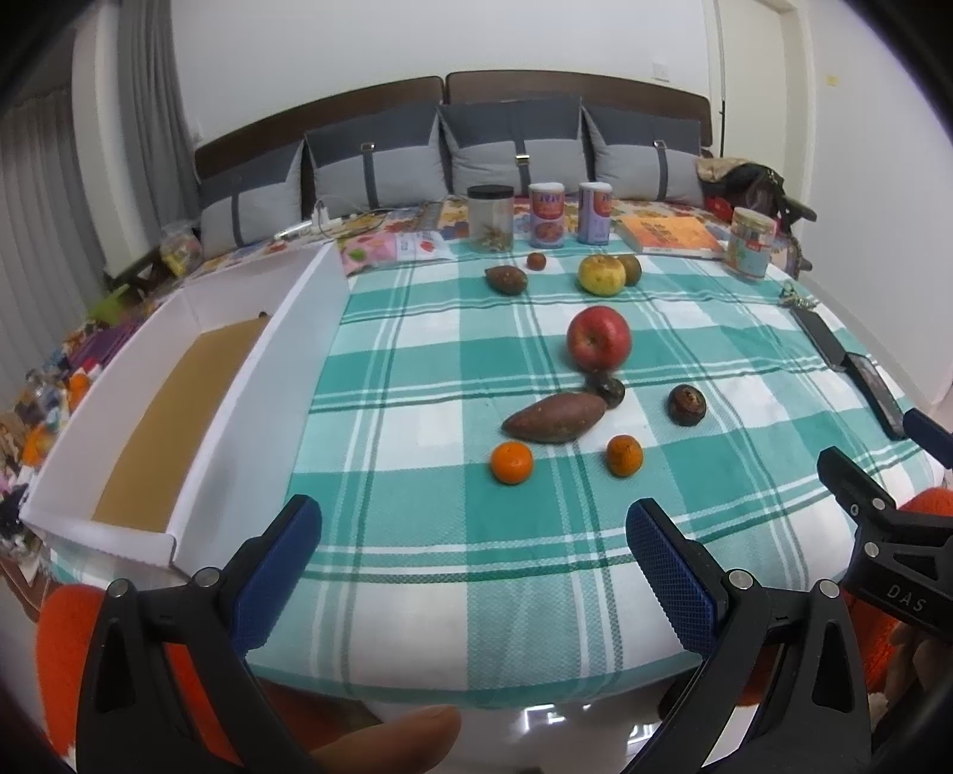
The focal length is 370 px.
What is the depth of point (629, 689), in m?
0.168
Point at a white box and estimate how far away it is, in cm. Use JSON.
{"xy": [233, 490], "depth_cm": 20.5}
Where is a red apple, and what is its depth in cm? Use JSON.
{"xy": [597, 337], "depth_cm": 33.5}
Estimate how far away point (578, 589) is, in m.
0.208
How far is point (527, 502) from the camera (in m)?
0.263
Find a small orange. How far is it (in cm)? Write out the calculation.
Location: (511, 461)
Edges: (490, 463), (533, 463)
Size in the image = 533 - 490 = 43 px
Physical size ~ 3.2 cm
Depth = focal length * physical size / size in the image = 370 * 3.2 / 43 = 27.5 cm
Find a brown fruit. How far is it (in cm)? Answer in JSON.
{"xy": [507, 280], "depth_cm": 48.2}
